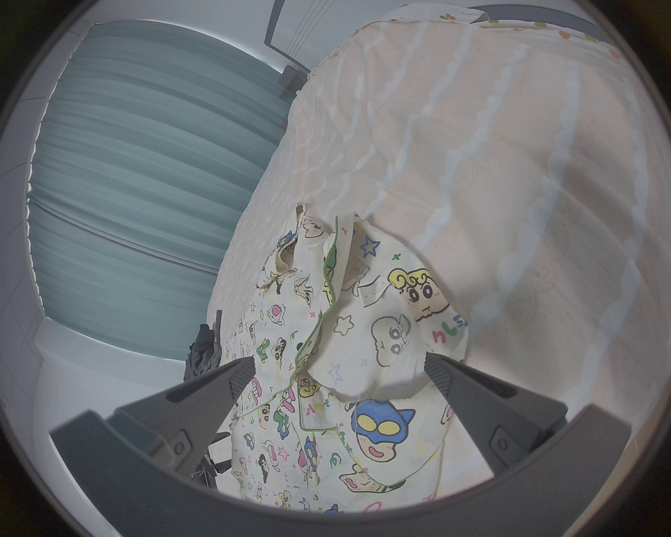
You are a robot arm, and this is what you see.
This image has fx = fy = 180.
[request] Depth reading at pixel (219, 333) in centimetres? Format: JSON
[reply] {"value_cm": 69.7}
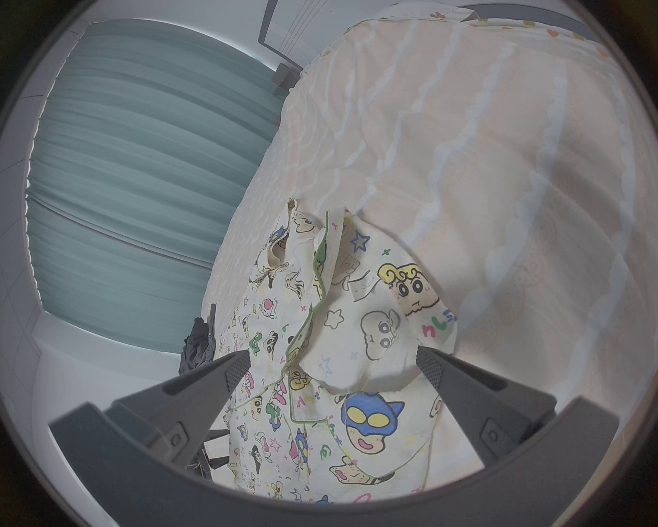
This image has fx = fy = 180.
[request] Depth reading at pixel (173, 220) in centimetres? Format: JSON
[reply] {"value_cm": 116.0}
